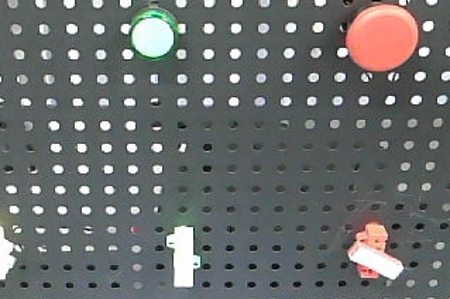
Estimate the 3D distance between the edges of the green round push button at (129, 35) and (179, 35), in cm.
3.0
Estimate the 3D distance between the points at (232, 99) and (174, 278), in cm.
13.9
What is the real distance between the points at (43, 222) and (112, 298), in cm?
7.8
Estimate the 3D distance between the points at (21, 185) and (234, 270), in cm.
15.5
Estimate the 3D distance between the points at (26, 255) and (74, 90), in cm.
13.1
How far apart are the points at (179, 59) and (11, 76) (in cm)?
10.0
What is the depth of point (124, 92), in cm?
41.8
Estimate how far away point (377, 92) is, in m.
0.42
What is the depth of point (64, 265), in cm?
47.7
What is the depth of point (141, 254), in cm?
47.2
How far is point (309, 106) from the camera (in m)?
0.42
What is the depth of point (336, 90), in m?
0.42
